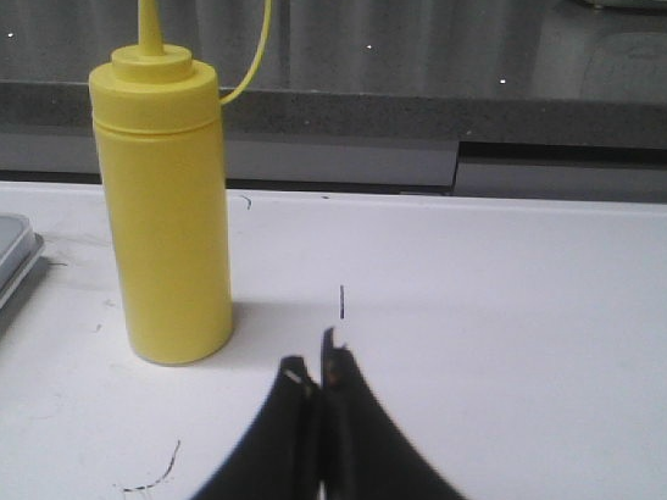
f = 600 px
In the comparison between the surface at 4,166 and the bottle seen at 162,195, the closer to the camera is the bottle seen at 162,195.
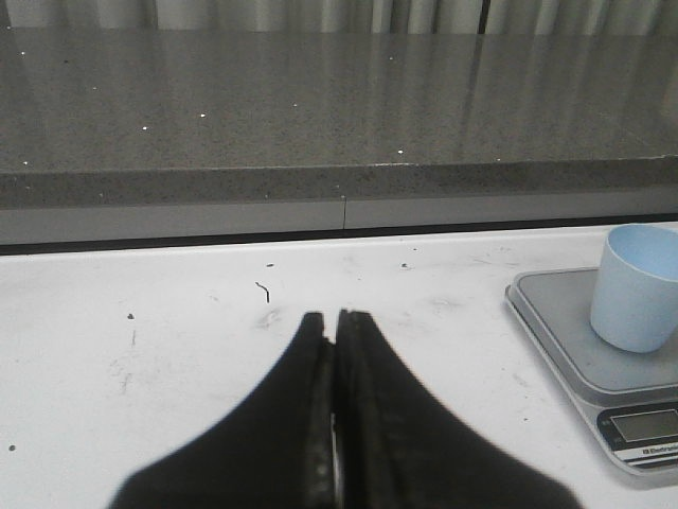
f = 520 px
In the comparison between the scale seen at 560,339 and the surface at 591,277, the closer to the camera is the scale seen at 560,339.
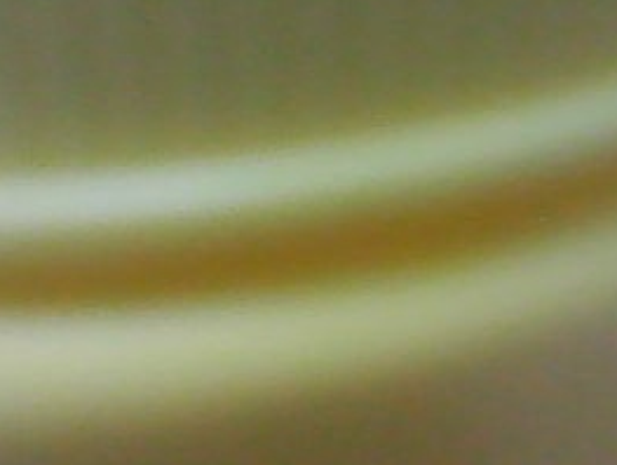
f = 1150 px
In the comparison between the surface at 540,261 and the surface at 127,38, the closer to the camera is the surface at 540,261.
